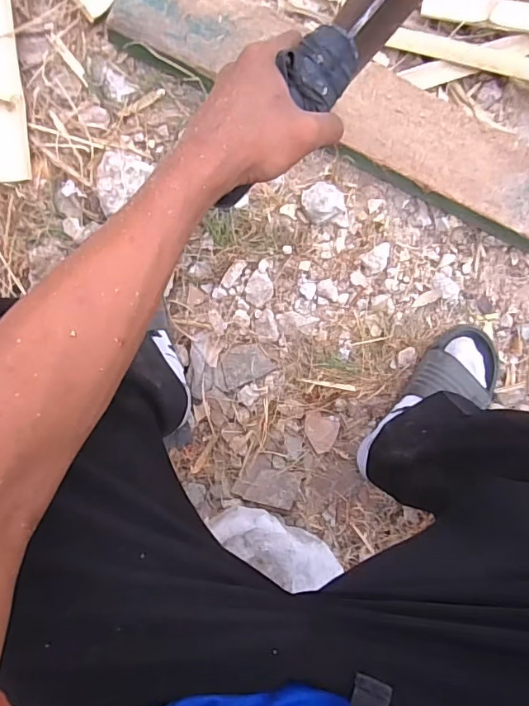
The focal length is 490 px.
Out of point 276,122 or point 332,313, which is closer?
point 276,122

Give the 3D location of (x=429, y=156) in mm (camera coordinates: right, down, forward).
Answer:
(217, -258, 641)

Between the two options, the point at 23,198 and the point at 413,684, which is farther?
the point at 23,198

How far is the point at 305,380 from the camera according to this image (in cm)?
69.3

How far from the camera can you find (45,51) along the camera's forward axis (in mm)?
650

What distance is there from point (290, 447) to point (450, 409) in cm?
23.0

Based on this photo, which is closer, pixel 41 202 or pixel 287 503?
pixel 41 202

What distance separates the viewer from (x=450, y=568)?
383 mm

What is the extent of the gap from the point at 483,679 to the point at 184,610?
22.6 centimetres

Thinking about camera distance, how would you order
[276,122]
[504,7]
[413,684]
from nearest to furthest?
[276,122] → [413,684] → [504,7]

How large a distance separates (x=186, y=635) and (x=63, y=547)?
0.111 meters

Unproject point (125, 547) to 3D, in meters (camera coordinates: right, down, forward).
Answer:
(-0.089, 0.125, 0.313)

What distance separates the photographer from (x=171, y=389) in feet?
1.860

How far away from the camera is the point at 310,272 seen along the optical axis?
0.683 m

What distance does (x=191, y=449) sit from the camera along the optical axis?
28.70 inches

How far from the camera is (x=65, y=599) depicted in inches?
11.63

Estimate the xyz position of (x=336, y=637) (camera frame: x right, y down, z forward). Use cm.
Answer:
(5.6, 22.3, 37.9)

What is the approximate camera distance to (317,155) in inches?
26.29

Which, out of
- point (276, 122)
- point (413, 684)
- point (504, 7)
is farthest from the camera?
point (504, 7)

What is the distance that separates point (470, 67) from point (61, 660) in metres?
0.784

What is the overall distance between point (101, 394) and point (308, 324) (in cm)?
47.8

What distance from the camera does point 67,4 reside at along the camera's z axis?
0.645 m

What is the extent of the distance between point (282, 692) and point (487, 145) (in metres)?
0.658
